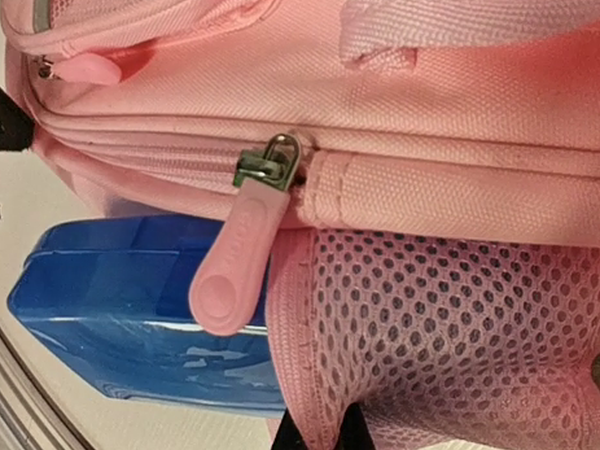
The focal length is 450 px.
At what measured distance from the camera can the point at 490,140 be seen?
7.0 centimetres

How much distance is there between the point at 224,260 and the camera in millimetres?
82

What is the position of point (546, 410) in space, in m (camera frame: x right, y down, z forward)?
(0.046, 0.036, 0.071)

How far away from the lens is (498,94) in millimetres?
69

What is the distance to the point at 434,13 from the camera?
0.065m

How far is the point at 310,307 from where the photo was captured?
7.8cm

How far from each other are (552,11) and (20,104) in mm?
187

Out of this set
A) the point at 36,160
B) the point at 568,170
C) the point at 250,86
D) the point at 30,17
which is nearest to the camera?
the point at 568,170

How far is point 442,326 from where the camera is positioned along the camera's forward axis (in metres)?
0.075

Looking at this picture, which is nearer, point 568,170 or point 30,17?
point 568,170

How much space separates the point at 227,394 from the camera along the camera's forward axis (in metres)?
0.112

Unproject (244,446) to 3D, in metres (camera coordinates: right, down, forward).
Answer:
(-0.034, 0.131, 0.241)

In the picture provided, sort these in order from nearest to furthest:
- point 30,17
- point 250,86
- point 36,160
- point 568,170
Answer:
point 568,170, point 250,86, point 30,17, point 36,160

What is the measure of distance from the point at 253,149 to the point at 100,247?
0.055 m

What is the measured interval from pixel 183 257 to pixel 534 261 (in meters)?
0.077

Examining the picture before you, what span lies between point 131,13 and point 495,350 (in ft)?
0.372

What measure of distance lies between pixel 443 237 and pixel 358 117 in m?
0.027

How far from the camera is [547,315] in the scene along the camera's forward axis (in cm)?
7.3

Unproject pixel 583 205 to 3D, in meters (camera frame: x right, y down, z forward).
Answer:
(0.048, -0.003, 0.065)

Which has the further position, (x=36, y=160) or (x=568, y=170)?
(x=36, y=160)

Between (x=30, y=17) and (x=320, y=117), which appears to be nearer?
(x=320, y=117)

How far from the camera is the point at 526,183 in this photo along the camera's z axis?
0.224ft

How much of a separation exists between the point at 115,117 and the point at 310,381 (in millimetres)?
89
